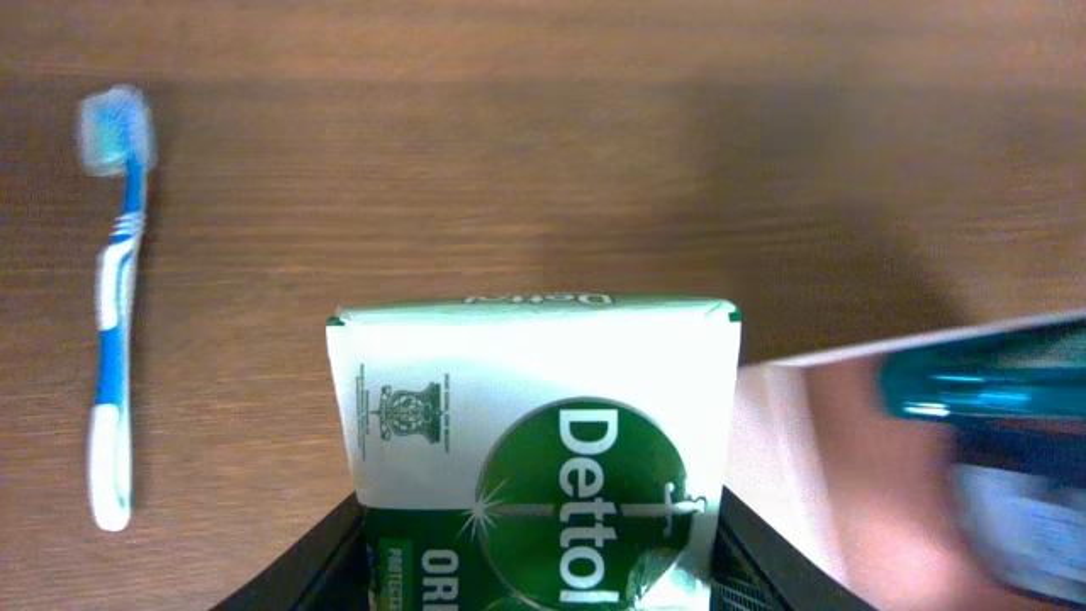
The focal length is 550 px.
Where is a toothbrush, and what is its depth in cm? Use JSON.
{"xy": [116, 306], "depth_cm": 23.0}
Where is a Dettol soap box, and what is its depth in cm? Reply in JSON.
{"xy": [535, 423], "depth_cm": 7.0}
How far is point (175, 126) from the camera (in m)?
0.260
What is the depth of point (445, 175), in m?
0.276
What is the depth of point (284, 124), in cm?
26.9
